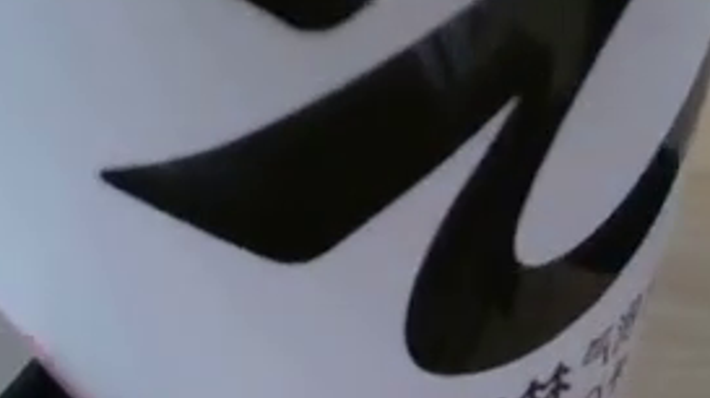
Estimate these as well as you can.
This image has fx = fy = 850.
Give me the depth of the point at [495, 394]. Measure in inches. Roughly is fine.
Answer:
Estimated at 2 in.
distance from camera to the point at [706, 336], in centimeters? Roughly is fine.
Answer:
19 cm from the camera.
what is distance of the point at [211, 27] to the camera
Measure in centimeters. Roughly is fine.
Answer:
I'd say 4 cm.
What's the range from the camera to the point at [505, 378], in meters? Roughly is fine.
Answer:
Estimated at 0.06 m.
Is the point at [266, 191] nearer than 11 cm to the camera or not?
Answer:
Yep
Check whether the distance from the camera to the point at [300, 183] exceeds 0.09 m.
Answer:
Nope
